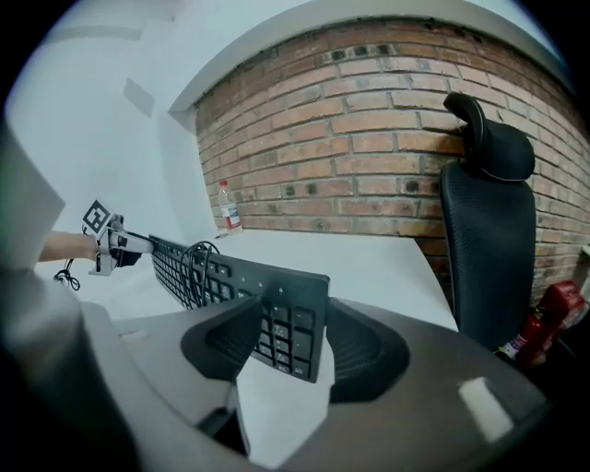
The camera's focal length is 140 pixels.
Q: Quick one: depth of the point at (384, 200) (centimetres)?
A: About 34.4cm from the camera.
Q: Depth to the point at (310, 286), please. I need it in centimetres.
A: Somewhere near 8.6cm.
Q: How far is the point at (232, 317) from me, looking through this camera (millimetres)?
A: 62mm from the camera.
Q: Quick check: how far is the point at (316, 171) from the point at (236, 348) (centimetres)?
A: 43.1cm
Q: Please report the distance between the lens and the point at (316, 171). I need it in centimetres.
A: The depth is 40.2cm.
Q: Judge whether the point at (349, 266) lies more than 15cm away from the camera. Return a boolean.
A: true
